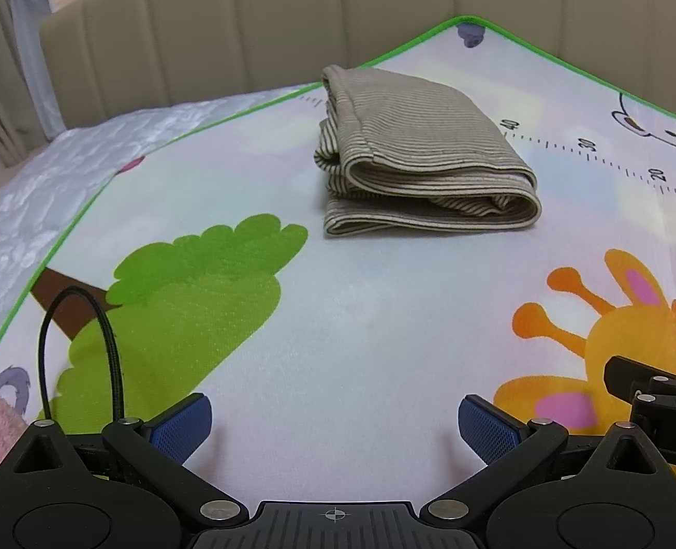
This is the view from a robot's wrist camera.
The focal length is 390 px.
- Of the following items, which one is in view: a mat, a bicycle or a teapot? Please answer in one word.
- Mat
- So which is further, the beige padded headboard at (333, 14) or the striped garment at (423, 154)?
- the beige padded headboard
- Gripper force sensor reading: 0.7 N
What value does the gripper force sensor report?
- The gripper force sensor reports 0.7 N.
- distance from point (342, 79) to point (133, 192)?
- around 25.2 cm
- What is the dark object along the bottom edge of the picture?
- It is a black gripper with blue pads on its fingers.
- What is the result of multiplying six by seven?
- It is forty-two.
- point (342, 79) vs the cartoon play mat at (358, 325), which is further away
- point (342, 79)
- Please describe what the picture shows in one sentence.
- A folded, striped fabric item rests on a colourful printed mat in front of a beige padded panel, with a black gripper in the foreground.
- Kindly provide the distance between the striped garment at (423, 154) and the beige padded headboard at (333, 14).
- around 46.1 cm
